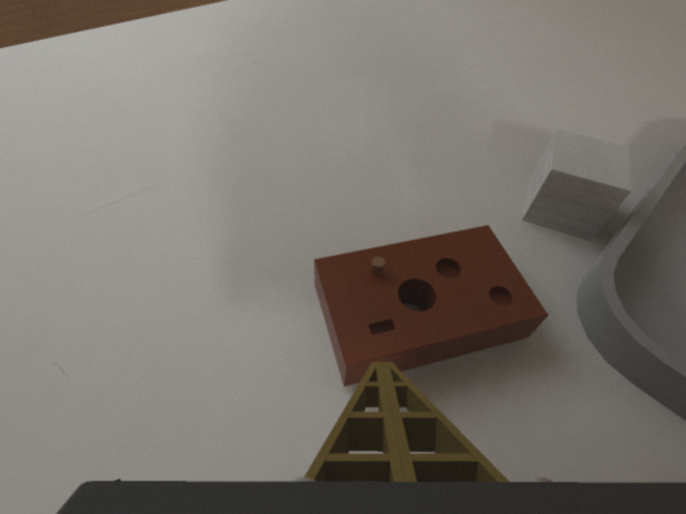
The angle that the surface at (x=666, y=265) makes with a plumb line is 90°.
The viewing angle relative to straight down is 38°.
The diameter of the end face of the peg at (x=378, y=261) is 0.6 centimetres.
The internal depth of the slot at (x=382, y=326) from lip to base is 0.4 centimetres.
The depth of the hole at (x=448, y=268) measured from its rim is 0.6 centimetres.
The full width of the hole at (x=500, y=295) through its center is 1.1 centimetres.
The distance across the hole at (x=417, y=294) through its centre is 1.8 centimetres.
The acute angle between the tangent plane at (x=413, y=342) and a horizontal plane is 1°.
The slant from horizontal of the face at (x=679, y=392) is 90°.
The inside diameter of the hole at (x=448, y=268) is 1.3 centimetres.
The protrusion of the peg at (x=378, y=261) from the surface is 0.7 centimetres.
